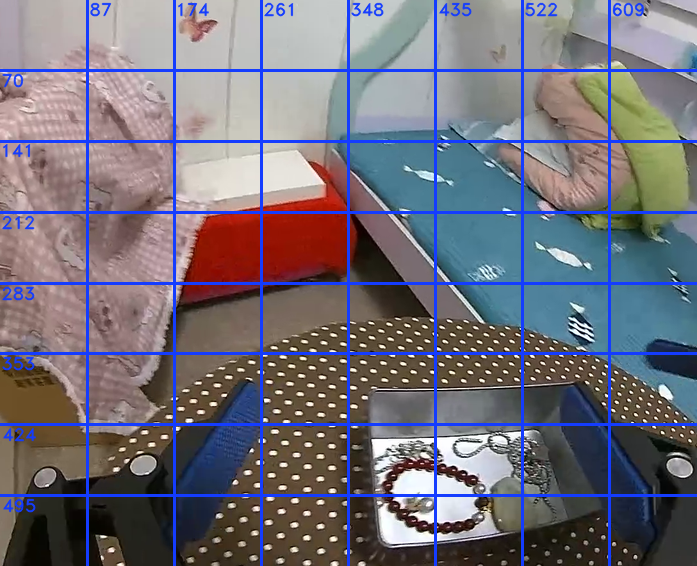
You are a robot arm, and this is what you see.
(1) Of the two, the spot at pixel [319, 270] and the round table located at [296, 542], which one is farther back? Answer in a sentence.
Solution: From the camera's viewpoint, the farther of the spot at pixel [319, 270] and the round table located at [296, 542] is the spot at pixel [319, 270].
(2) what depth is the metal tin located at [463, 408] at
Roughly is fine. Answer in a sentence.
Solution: The metal tin located at [463, 408] has a depth from the camera of 0.24 metres.
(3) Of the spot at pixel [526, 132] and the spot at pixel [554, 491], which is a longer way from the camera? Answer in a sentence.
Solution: In this photo, of the spot at pixel [526, 132] and the spot at pixel [554, 491], the more distant one is the spot at pixel [526, 132].
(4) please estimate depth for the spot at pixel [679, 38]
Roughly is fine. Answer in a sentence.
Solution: The range from the camera to the spot at pixel [679, 38] is 0.93 metres.
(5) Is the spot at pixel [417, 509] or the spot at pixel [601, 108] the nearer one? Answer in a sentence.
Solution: Weighing the spot at pixel [417, 509] against the spot at pixel [601, 108] for camera distance, the nearer is the spot at pixel [417, 509].
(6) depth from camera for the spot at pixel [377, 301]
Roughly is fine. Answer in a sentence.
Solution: The scene depth at the spot at pixel [377, 301] is 1.38 metres.
